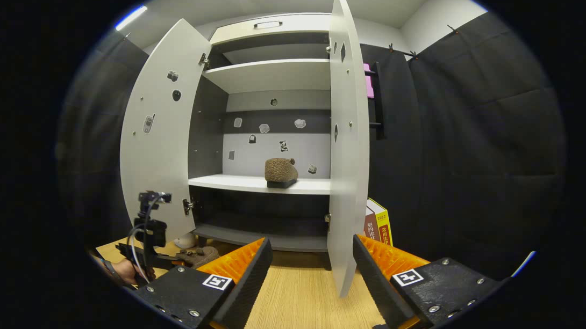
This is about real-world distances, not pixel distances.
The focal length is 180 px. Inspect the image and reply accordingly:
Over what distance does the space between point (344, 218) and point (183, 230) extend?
0.520 metres

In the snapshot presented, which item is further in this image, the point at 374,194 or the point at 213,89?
the point at 374,194

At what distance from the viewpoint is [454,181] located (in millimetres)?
550

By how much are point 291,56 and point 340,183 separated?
2.185 feet

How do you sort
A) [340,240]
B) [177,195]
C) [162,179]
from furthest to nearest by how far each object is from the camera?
[177,195] → [162,179] → [340,240]

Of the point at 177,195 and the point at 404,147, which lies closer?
the point at 177,195

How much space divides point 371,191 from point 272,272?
0.656m

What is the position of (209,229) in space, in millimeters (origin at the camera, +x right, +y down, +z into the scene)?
(-309, 273, 534)

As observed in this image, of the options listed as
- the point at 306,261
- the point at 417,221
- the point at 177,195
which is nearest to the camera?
the point at 177,195

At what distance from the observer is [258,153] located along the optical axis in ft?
2.516

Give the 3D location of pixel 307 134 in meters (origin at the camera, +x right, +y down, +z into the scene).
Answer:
(0.065, -0.151, 0.745)

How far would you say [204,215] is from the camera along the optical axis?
1.948 feet

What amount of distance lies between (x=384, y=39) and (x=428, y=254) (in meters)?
2.228

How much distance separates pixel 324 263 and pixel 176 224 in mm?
535

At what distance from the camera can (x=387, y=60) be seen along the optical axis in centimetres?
78.9

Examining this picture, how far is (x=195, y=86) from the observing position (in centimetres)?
46.9

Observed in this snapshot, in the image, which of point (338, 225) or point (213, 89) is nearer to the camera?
point (338, 225)

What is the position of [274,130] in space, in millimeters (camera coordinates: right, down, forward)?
(-85, -175, 753)

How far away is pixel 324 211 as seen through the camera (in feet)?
2.390

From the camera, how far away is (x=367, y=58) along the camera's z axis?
813mm

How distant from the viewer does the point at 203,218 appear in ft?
1.915

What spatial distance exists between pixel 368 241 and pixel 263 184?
1.397 feet

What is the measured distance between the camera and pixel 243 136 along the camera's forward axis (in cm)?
76.3
